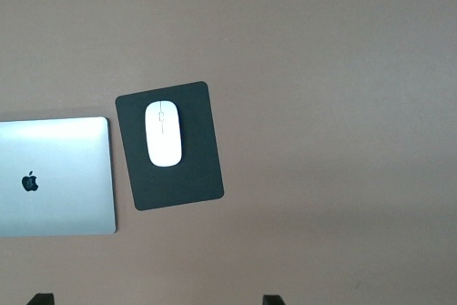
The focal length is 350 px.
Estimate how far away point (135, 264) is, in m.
0.660
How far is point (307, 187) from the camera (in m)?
0.628
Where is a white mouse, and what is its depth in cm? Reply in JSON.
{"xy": [162, 118], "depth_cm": 60.2}
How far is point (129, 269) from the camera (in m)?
0.662
